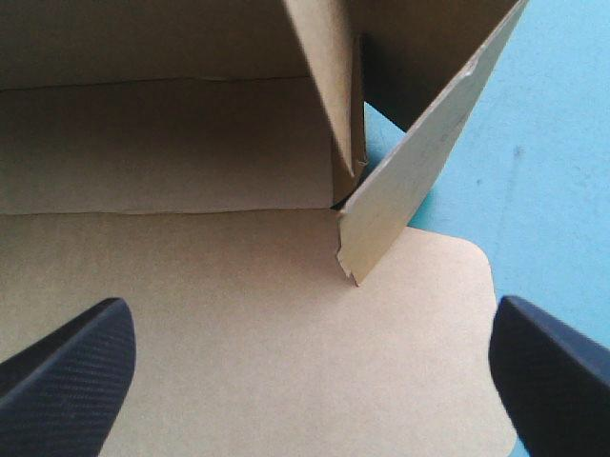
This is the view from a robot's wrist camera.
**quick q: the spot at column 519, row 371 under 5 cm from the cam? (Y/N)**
N.

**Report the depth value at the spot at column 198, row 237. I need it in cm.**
32.7 cm.

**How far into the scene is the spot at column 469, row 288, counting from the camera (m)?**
0.297 m.

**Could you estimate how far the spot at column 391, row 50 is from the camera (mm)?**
274 mm.

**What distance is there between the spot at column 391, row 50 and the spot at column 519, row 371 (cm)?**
21.0 cm.

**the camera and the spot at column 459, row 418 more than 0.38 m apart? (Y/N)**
N.

